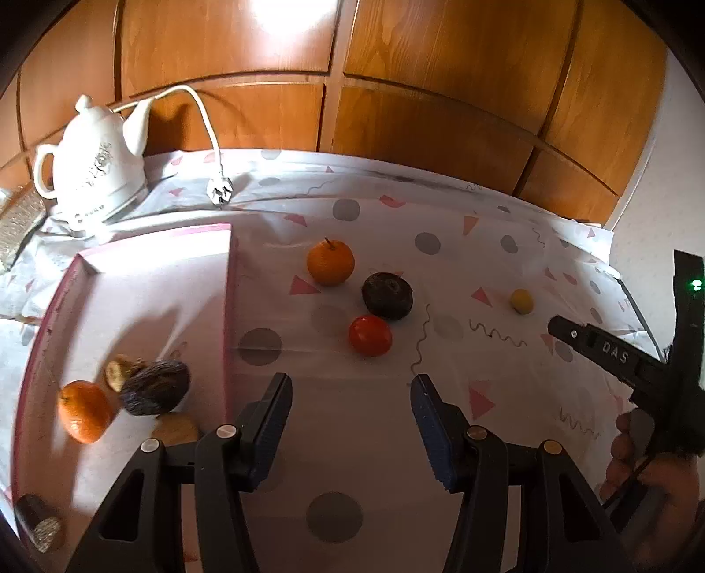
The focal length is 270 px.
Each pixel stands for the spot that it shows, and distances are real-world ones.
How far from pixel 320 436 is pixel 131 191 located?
0.39 metres

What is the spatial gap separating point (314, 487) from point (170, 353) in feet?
0.43

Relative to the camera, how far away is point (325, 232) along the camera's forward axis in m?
0.28

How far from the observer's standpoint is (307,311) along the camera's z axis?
0.21m

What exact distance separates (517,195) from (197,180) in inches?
23.21

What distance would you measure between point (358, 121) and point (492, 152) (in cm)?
24.8

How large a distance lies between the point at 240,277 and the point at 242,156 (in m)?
0.25

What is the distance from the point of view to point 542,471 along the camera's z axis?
0.172 feet

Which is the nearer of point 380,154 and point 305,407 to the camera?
point 305,407

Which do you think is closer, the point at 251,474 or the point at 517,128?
the point at 251,474

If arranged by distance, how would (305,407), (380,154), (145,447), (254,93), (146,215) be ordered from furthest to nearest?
(380,154) > (254,93) > (146,215) > (305,407) > (145,447)

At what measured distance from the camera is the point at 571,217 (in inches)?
18.91

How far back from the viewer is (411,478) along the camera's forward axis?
13.8cm

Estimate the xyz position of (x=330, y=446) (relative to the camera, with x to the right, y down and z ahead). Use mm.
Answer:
(-12, 82, 145)

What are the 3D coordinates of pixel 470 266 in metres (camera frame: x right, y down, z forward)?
(0.141, -0.047, 0.293)

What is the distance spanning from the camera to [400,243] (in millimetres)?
294

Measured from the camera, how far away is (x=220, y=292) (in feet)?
0.66

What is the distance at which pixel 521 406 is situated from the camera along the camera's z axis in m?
0.18

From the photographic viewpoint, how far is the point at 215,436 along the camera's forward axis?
0.07 metres

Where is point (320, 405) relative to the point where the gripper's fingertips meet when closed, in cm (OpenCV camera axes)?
(-1.9, 2.6, 3.1)

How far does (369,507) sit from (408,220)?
0.948 ft

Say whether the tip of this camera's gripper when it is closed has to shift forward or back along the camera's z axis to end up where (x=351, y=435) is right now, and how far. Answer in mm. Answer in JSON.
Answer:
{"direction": "forward", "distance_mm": 21}

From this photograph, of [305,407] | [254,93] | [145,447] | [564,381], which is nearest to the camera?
[145,447]

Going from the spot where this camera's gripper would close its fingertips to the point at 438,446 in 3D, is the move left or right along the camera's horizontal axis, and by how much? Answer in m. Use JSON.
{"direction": "right", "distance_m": 0.029}

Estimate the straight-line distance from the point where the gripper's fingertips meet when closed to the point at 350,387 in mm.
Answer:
47

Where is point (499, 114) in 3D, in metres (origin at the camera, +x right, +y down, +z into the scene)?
(0.256, -0.332, 0.325)

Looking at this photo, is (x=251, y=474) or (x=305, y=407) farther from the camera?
(x=305, y=407)
